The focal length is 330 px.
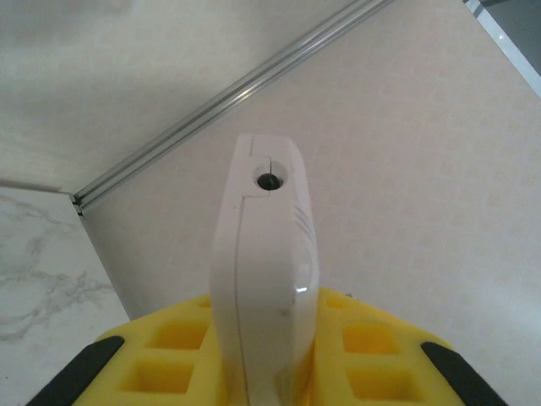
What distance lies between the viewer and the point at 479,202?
65.5cm

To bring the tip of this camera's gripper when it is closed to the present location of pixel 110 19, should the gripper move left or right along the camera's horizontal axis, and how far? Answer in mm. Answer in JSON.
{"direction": "left", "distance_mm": 206}

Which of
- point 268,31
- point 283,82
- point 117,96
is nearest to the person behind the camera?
point 117,96

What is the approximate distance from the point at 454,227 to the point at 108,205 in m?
0.77

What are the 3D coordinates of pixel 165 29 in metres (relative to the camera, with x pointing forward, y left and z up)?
(0.485, 0.154, 0.255)

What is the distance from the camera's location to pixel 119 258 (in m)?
0.77

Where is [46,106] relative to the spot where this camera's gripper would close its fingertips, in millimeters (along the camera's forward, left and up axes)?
(401, 339, 174)

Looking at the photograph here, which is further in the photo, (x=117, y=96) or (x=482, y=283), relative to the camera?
(x=482, y=283)

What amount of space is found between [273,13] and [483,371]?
0.78m

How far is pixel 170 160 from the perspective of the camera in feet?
2.55

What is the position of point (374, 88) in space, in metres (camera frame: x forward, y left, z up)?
(0.709, -0.227, 0.243)

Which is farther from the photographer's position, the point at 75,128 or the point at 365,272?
the point at 365,272

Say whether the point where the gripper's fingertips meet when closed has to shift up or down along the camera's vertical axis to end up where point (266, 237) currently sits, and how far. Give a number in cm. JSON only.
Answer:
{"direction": "up", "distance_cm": 2.4}

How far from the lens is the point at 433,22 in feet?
2.30

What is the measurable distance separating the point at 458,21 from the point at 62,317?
3.114 feet

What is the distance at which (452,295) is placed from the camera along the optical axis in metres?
0.65

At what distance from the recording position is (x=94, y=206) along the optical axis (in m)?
0.80

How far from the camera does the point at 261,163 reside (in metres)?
0.07

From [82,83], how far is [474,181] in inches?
28.65

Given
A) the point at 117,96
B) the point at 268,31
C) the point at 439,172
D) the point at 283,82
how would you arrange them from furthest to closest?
1. the point at 283,82
2. the point at 439,172
3. the point at 268,31
4. the point at 117,96

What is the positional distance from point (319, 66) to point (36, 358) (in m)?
0.73

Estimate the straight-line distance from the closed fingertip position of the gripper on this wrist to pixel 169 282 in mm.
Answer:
710

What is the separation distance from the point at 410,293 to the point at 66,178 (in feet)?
2.48

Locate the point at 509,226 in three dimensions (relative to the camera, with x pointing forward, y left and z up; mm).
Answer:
(643, -471, -48)

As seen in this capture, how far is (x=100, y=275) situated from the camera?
2.226 feet

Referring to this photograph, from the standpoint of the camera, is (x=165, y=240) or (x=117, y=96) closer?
(x=117, y=96)

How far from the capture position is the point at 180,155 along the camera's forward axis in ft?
2.54
